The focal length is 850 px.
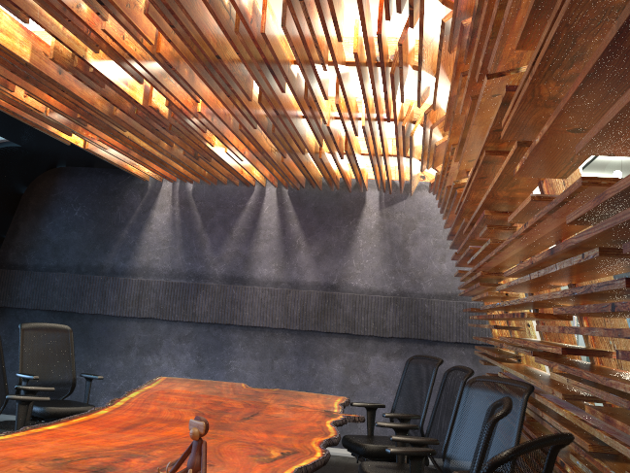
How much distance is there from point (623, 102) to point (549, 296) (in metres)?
1.81

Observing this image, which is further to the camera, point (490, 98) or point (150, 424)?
point (150, 424)

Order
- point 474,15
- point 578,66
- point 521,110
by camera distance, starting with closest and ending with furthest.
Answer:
1. point 578,66
2. point 521,110
3. point 474,15

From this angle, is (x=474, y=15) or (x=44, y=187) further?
(x=44, y=187)

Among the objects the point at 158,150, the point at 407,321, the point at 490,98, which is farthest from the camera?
the point at 407,321

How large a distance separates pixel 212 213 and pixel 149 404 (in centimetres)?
470

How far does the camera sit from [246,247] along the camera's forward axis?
10513 mm

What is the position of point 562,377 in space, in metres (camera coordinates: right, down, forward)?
(0.98, 0.54, 3.65)

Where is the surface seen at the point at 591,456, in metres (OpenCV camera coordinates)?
(1.02, 0.79, 3.47)

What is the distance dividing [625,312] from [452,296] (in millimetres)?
7875

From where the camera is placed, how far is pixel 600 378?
114 inches

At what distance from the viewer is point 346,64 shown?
18.2 ft

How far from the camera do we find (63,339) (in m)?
8.19

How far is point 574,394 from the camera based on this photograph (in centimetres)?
384

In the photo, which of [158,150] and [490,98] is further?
[158,150]

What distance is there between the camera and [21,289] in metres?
10.7

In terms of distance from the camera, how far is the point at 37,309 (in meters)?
10.7

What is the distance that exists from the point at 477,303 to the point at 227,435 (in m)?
5.69

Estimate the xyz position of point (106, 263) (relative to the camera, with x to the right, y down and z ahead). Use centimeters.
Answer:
(-257, 33, 1067)

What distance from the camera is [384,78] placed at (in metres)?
5.22

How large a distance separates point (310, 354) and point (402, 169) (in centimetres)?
261

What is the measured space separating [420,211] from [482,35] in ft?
22.7

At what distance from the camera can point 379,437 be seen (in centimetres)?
733
